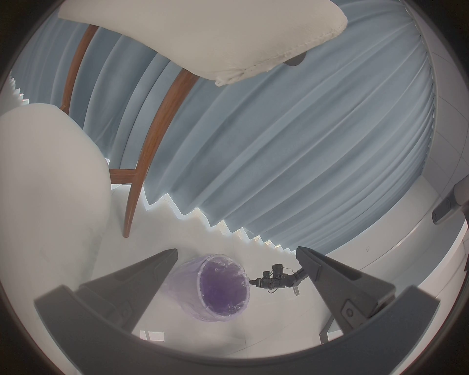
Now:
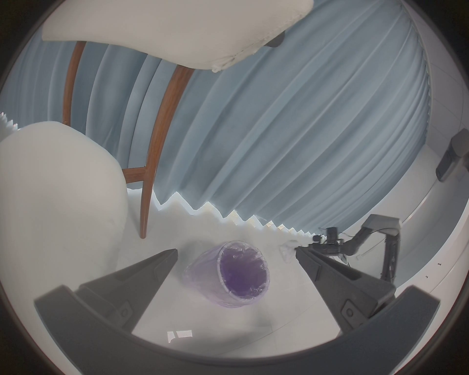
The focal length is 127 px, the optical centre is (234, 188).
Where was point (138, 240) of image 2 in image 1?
[120, 239]
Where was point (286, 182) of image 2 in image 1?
[279, 200]
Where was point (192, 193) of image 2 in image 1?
[182, 197]
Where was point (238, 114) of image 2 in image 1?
[241, 126]
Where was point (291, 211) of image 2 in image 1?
[280, 228]
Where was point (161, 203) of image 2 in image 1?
[150, 203]
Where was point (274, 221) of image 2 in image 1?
[262, 236]
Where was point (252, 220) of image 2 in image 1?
[240, 232]
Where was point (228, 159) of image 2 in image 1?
[224, 170]
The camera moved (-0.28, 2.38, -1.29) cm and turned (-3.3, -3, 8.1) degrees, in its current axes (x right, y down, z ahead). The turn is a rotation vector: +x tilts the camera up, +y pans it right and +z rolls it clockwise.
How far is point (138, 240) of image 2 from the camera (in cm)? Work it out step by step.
Same point in image 1: (120, 239)
Lens distortion: too large to triangulate
Estimated depth ≈ 45.8 cm
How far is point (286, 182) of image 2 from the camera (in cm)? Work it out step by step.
Same point in image 1: (279, 200)
Lens distortion: small
With the camera's turn undone = (279, 200) rotated by (3.3, 3, -8.1) degrees = (287, 186)
Disparity in y = 186 - 182 = 4 px, too small to triangulate
Estimated depth ≈ 70.0 cm
